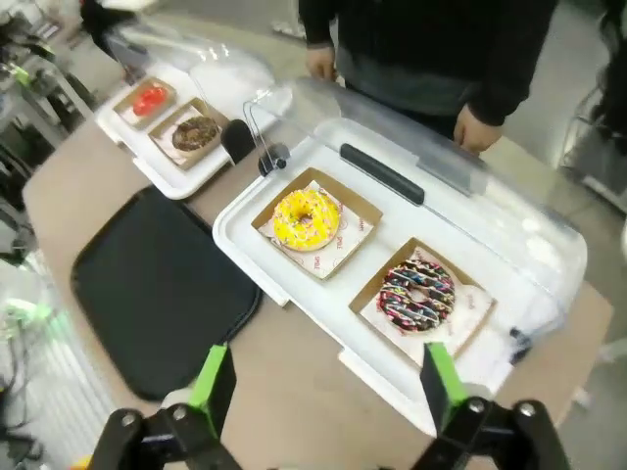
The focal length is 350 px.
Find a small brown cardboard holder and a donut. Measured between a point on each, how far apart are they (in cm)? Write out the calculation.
Small brown cardboard holder: at (347, 196), depth ≈ 50.0 cm
Donut: at (306, 214), depth ≈ 49.9 cm
Gap in the image plane ≈ 6.4 cm
Depth gap = 50.0 − 49.9 = 0.1 cm
Total distance = √(gap in the image plane² + depth gap²) = √(6.4² + 0.1²) = 6.4 cm
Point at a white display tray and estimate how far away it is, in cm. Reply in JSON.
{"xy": [229, 87], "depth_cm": 45.6}
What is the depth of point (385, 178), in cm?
30.5
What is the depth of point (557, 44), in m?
1.48
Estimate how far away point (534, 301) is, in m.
0.41
